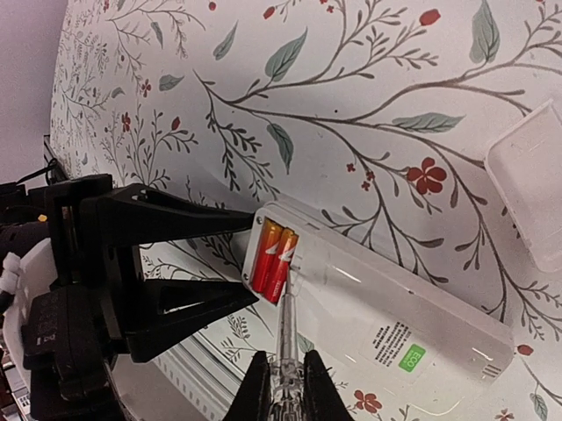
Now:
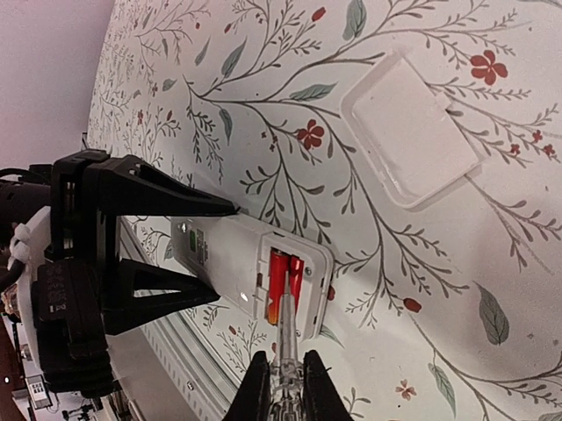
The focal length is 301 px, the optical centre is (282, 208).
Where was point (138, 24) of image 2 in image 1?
[110, 5]
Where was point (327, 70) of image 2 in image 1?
[450, 97]
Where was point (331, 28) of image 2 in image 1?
[451, 41]
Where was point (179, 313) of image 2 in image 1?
[212, 355]
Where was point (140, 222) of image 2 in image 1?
[141, 250]
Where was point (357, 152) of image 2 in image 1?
[490, 205]
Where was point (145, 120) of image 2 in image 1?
[134, 127]
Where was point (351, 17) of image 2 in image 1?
[479, 33]
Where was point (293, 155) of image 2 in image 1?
[400, 199]
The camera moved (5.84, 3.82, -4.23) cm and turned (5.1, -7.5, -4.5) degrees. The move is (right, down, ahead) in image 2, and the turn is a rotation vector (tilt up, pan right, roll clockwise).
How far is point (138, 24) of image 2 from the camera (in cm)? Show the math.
In image 1: (110, 5)
Lens distortion: too large to triangulate
Estimated depth ≈ 32.4 cm
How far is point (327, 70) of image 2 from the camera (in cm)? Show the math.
In image 1: (450, 97)
Lens distortion: too large to triangulate
Estimated depth ≈ 13.4 cm
